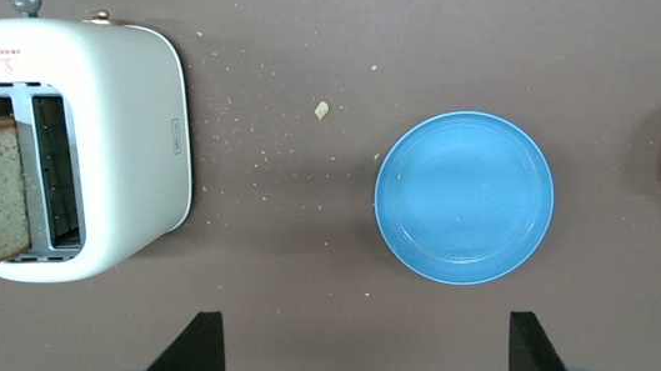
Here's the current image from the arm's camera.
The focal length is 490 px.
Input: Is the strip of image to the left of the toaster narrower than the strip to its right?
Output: yes
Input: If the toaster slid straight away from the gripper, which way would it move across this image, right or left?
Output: left
